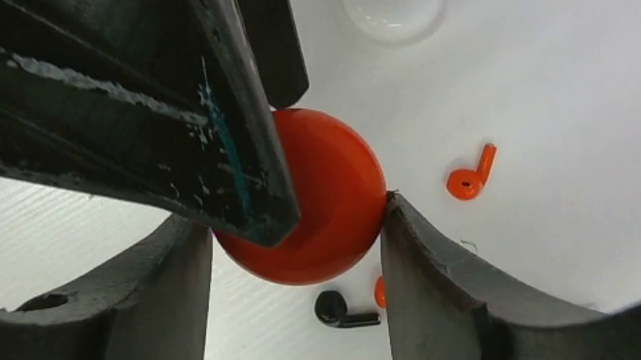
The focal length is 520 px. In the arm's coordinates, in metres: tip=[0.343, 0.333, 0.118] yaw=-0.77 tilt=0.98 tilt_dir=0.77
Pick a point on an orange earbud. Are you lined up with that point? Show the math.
Orange earbud: at (467, 183)
Spot straight below the gripper: (300, 202)
Error right in the image ~ 0.084 m
Error up in the image ~ 0.008 m
Image right, in the arm's axes = (cos(yaw), sin(yaw)) = (cos(-0.77), sin(-0.77)) = (0.718, -0.696)
Image up, in the arm's axes = (-sin(yaw), cos(yaw)) = (0.696, 0.718)
Move = error right * image right + error up * image up = 0.084 * (0.718, -0.696) + 0.008 * (0.696, 0.718) = (0.066, -0.053) m
Target = tip + move = (0.343, 0.333) + (0.066, -0.053) = (0.409, 0.280) m
Length of the move = sqrt(0.066**2 + (-0.053)**2) = 0.085 m
Lined up (within 0.02 m)? 0.085 >= 0.02, so no
